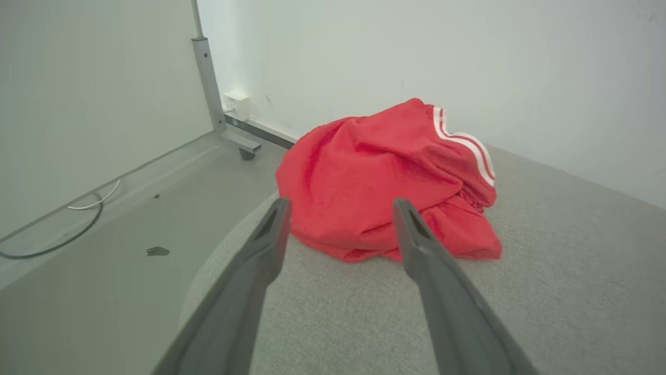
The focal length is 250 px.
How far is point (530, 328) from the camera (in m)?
0.205
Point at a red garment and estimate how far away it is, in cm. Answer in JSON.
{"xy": [385, 177], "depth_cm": 23.4}
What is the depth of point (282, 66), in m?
0.795
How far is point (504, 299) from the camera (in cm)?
22.2
